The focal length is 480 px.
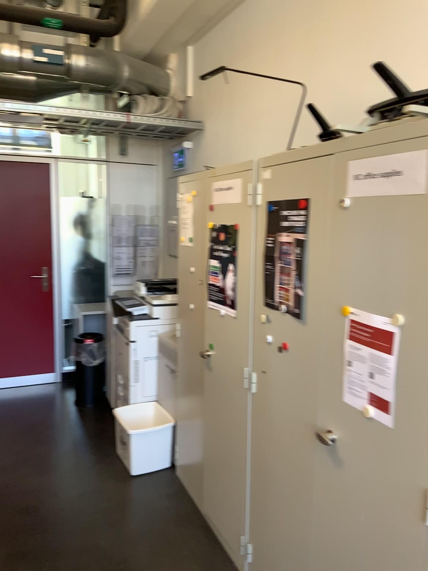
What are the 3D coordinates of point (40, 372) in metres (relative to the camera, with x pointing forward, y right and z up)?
(4.69, -1.71, -0.92)

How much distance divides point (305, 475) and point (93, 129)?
3174 mm

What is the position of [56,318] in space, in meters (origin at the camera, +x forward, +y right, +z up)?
(4.72, -1.56, -0.39)

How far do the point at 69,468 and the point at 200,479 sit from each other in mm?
1010

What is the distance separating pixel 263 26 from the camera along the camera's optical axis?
280 cm

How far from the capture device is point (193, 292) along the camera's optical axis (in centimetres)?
256

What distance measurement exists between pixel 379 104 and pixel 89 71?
8.65ft

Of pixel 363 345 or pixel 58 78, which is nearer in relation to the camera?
pixel 363 345

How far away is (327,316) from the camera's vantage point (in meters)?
1.51

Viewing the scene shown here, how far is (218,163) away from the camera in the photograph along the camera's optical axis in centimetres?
344

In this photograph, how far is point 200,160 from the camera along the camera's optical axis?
378 centimetres

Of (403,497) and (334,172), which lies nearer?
(403,497)

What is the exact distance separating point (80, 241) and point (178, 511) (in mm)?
2927

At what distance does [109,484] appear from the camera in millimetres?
2922

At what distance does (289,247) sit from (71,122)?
2.66 metres

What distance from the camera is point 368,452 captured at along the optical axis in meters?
1.35

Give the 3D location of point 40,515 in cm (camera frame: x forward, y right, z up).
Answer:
(261, -95, -129)

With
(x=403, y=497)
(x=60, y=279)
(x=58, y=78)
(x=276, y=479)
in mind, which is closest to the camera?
(x=403, y=497)

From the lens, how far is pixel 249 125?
9.75ft

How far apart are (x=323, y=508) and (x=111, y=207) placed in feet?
12.3

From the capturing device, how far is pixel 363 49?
205 centimetres

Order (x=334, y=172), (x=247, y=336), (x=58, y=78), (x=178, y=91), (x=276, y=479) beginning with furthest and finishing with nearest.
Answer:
(x=178, y=91) → (x=58, y=78) → (x=247, y=336) → (x=276, y=479) → (x=334, y=172)
